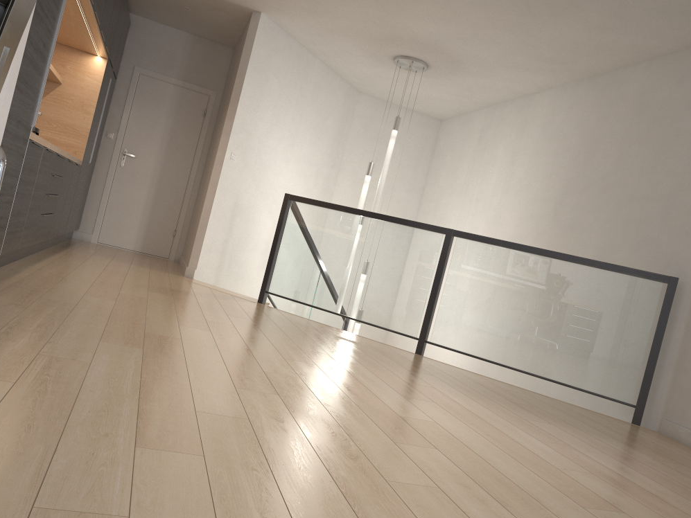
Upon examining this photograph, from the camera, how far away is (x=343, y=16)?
5588mm

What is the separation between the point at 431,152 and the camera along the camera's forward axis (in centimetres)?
840

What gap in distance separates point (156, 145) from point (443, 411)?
5.57 m

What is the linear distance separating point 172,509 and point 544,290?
11.7ft

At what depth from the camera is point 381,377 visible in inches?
135

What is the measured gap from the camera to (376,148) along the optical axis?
8.16m

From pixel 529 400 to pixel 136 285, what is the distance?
2.89 metres

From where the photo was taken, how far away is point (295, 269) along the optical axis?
17.5 ft

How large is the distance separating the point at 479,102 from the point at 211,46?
3276 millimetres

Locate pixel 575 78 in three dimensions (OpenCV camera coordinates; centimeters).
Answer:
(212, -166, 565)

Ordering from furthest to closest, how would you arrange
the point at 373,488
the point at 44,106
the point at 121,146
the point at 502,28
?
the point at 121,146
the point at 44,106
the point at 502,28
the point at 373,488

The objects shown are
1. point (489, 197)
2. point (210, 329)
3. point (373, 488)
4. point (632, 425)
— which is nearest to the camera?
point (373, 488)

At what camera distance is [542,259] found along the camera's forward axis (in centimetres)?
442

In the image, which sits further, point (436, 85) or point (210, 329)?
point (436, 85)

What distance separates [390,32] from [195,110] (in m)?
2.85

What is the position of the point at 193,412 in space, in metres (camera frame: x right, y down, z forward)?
(-0.49, 0.50, 1.98)

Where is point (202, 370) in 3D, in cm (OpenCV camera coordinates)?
(-60, 46, 256)

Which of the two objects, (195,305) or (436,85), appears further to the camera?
(436,85)

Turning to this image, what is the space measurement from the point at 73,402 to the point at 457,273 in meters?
3.34

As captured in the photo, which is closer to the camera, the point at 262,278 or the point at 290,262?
the point at 290,262

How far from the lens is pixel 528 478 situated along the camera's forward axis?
221 cm

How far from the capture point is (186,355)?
274 cm

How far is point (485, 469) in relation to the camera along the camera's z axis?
218cm
